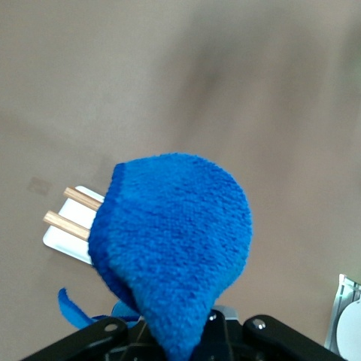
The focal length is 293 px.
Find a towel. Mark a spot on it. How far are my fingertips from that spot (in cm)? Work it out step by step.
Where the fingertips would meet: pixel (193, 293), depth ≈ 16.4 cm
Towel: pixel (172, 240), depth ≈ 9.8 cm
Ahead = object depth - fingertip depth = 9.8 - 16.4 = -6.6 cm
Right of the fingertips ≈ -0.3 cm
Down from the fingertips ≈ -4.3 cm
Distance = √(ahead² + right² + down²) = √((-6.6)² + (-0.3)² + (-4.3)²) = 7.9 cm
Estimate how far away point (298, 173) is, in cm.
68.3
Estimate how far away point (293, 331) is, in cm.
10.7
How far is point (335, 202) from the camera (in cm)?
71.2
